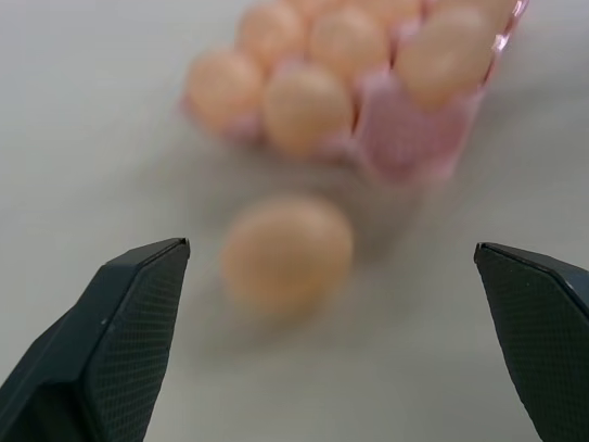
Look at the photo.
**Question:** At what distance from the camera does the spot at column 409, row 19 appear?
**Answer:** 7.7 in

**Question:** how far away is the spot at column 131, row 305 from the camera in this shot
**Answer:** 2.7 in

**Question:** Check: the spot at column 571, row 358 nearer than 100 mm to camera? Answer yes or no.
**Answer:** yes

